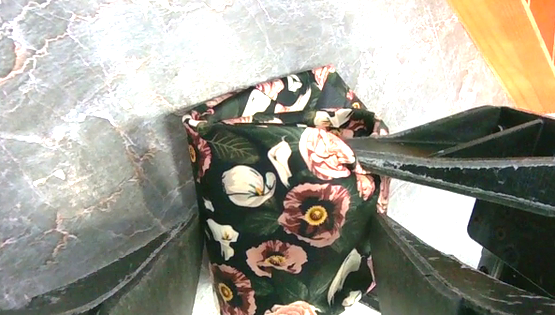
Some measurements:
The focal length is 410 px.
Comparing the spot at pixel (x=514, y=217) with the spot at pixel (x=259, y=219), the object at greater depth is the spot at pixel (x=514, y=217).
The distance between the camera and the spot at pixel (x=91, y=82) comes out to 0.134 meters.
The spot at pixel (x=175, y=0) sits 0.156 meters from the camera.
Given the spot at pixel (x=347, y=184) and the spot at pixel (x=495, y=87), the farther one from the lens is the spot at pixel (x=495, y=87).
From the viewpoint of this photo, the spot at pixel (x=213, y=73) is 0.167 meters away.
